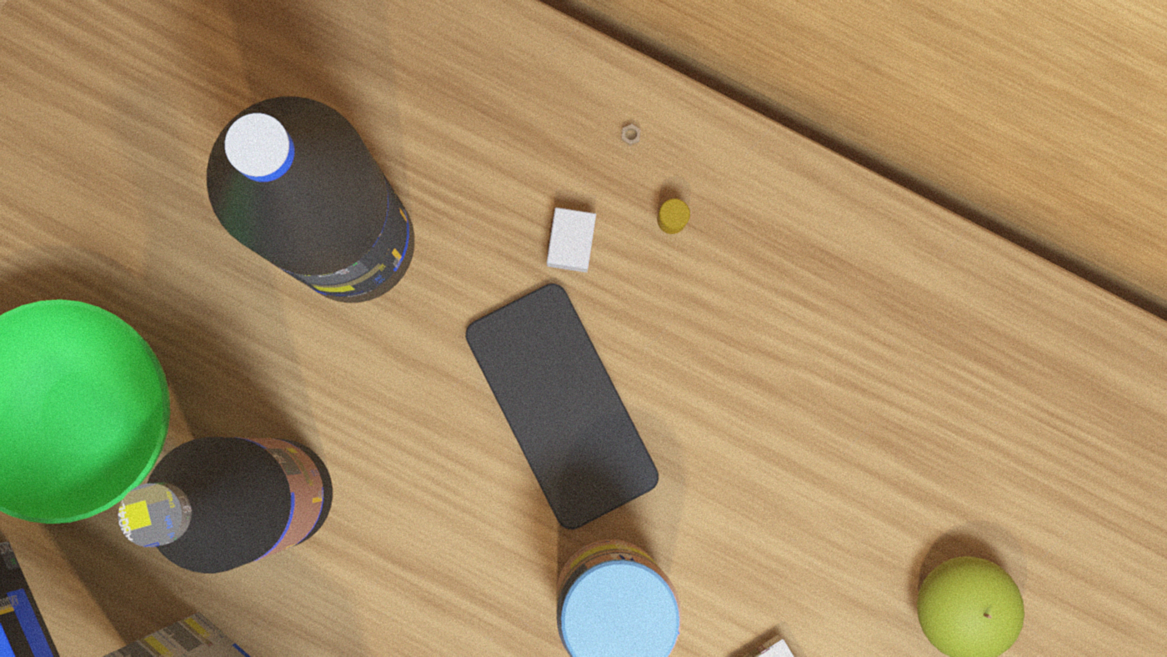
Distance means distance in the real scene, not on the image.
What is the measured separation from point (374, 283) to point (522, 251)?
0.383ft

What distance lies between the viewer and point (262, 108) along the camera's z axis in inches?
28.37

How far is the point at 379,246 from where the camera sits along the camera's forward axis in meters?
0.830

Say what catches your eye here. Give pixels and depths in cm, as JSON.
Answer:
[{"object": "bottle", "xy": [310, 198], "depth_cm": 70.2}, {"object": "jar", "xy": [616, 604], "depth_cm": 80.2}]

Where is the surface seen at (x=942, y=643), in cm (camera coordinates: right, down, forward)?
(23.7, 20.8, 90.5)

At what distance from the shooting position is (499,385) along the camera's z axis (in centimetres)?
95.3

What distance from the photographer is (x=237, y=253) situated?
966mm

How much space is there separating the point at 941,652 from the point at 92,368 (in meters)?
0.612

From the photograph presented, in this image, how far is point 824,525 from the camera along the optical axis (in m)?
0.958

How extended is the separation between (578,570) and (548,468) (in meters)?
0.138

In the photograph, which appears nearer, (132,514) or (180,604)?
(132,514)

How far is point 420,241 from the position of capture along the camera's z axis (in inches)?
38.16

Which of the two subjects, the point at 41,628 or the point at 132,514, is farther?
the point at 41,628

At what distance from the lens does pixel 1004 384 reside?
969 millimetres

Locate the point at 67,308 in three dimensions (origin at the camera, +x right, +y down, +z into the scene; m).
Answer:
(-0.343, -0.014, 0.913)

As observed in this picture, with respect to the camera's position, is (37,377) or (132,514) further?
(37,377)

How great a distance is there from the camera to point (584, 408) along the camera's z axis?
3.127 ft

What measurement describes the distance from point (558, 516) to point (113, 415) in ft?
1.037
